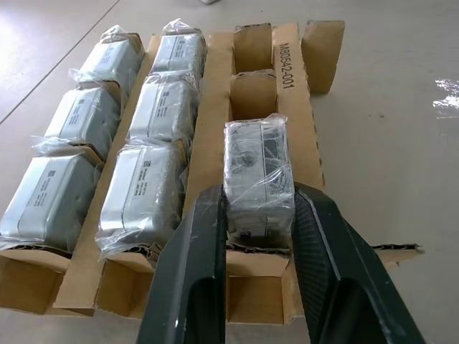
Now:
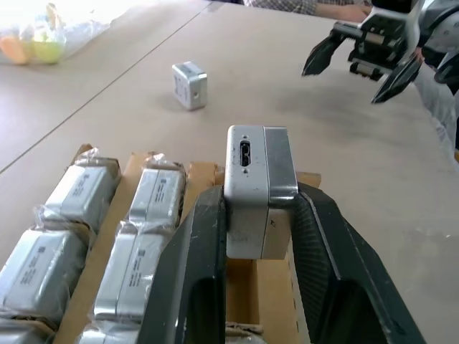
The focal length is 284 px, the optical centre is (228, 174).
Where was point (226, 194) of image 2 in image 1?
on the gripper
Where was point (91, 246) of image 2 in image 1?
[124, 106]
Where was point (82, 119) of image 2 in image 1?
[105, 25]
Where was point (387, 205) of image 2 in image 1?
[424, 64]
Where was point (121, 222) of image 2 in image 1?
[146, 77]
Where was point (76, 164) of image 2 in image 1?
[101, 42]
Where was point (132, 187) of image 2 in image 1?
[155, 58]
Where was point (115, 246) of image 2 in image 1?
[143, 91]
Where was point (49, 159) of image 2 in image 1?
[81, 61]
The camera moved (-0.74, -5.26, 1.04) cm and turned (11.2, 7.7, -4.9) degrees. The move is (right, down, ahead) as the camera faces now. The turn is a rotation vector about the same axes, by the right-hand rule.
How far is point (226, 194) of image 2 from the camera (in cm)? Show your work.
In image 1: it moves with the camera, so can't triangulate
Depth ≈ 8.7 cm
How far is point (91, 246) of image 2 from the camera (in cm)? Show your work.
In image 1: (124, 106)
Lens distortion: small
Corrected for the turn = (124, 106) rotated by (-11.2, -7.7, 4.9) degrees = (86, 150)
Parallax in y = 150 − 246 = -96 px
Pixels from centre = 150 − 174 = -24 px
Depth = (focal length × move down − pixels from centre × move ahead) ÷ parallax = (284 × (-5.26) − (-24) × 1.04) ÷ (-96) = (-1493.84 − (-24.96)) ÷ (-96) = -1468.88 ÷ (-96) = 15.3 cm
